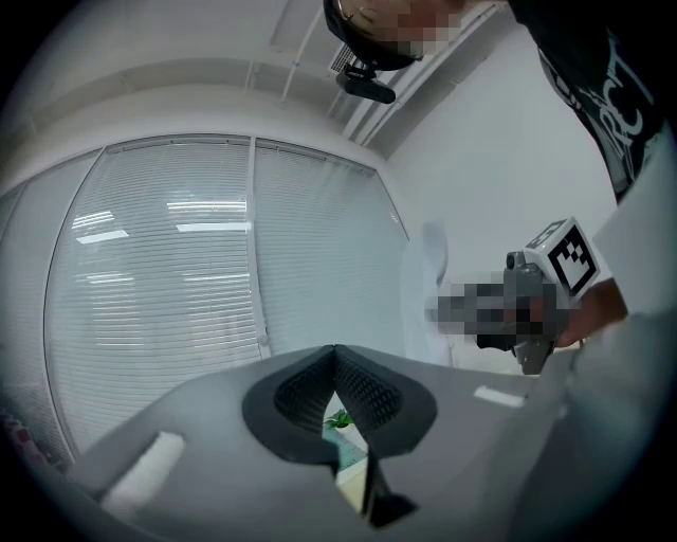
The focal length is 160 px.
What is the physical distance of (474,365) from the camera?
2.709 ft

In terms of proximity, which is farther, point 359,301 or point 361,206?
point 361,206

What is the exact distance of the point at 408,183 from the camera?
134.3 cm

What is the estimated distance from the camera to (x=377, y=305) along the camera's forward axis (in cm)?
81.6

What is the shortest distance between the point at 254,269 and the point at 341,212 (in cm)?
60.1

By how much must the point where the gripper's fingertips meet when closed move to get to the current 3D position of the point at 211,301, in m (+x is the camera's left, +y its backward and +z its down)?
(0.453, -0.360, 0.053)

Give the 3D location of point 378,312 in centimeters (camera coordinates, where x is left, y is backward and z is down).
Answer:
(-21.0, -80.3, 21.9)

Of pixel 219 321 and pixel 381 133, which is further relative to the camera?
pixel 381 133

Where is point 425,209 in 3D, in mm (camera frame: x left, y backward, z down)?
(-746, -1207, -525)

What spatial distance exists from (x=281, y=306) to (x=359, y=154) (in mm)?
1506

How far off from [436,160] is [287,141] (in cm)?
123.4

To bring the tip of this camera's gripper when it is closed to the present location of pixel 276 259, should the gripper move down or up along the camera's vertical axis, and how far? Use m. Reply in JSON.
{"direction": "up", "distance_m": 0.100}

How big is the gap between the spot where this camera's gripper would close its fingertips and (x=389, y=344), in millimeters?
784

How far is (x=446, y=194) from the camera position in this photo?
105.5 centimetres

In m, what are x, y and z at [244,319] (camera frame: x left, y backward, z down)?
(0.331, -0.510, 0.173)

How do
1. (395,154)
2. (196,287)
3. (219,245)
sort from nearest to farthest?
(196,287), (219,245), (395,154)

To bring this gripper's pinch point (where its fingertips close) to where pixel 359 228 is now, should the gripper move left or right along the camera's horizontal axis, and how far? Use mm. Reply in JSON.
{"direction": "right", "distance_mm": 122}

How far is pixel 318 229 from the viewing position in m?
0.807

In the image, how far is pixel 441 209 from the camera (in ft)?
3.593

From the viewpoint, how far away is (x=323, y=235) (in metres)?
0.804

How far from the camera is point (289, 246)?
0.697 meters

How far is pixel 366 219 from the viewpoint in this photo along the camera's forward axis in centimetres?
102.0

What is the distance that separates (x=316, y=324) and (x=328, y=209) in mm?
634

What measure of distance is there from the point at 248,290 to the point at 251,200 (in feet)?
1.419

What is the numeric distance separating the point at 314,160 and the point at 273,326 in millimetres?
1102

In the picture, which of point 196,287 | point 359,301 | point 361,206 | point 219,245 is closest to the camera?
point 196,287

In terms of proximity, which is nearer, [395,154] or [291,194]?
[291,194]
